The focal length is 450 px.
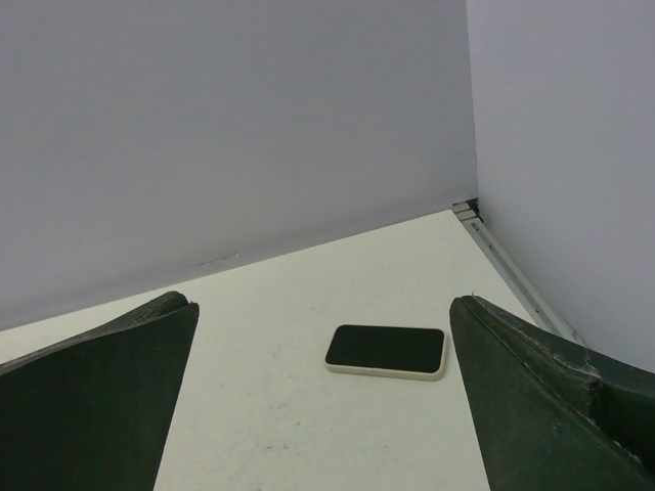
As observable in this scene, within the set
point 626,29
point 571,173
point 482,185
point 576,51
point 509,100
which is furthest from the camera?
point 482,185

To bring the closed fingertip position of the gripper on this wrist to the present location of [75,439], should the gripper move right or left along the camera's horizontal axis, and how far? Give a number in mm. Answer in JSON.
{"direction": "left", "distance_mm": 44}

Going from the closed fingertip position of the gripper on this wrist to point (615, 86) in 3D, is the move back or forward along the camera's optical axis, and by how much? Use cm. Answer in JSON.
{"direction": "forward", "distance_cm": 24.0}

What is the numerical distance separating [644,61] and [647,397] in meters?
0.40

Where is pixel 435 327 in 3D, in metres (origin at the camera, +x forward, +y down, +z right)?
(0.583, 0.108, 0.142)

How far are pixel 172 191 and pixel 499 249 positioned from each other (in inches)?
21.72

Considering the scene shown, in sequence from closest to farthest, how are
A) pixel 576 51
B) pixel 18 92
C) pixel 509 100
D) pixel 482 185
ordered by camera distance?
pixel 576 51 < pixel 509 100 < pixel 18 92 < pixel 482 185

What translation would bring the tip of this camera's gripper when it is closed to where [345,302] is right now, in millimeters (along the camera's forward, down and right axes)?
(518, 67, 29)

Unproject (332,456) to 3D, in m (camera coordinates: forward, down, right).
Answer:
(0.471, 0.225, 0.005)

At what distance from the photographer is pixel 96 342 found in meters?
0.09

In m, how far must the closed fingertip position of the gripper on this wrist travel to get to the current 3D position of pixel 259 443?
0.42

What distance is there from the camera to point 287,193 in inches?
31.17

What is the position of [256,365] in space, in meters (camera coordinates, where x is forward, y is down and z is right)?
(0.606, 0.164, -0.097)

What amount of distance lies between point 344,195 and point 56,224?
509mm

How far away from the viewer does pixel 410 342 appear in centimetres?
56.1

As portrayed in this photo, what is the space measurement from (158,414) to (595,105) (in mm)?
470

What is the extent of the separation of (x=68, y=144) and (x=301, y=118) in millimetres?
373

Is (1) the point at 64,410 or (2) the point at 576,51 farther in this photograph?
(2) the point at 576,51

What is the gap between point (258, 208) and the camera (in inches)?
31.52

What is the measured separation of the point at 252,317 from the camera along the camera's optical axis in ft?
2.26

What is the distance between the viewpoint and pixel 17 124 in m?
0.68

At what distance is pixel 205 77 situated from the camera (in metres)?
0.67

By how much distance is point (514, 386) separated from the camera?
0.327 feet

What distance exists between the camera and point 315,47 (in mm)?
665

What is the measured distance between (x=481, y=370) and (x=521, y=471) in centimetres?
2.9

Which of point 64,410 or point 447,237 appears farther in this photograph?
point 447,237

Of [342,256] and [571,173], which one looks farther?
[342,256]
